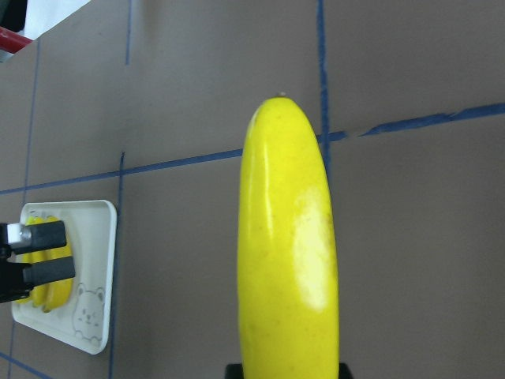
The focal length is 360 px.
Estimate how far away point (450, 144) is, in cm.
34.4
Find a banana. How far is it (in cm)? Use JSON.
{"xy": [286, 264], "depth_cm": 12.2}
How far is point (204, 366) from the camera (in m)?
0.489
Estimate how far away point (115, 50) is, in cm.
72.1
